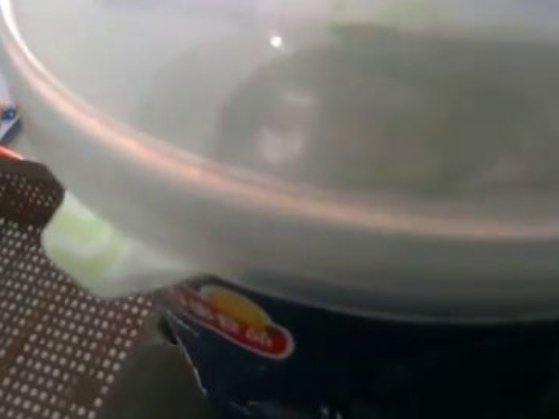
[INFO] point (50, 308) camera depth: 49.3 centimetres
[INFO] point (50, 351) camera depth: 46.6 centimetres
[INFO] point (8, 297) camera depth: 50.6 centimetres
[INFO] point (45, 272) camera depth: 51.8 centimetres
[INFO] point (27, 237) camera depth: 54.7 centimetres
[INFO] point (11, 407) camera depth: 44.3 centimetres
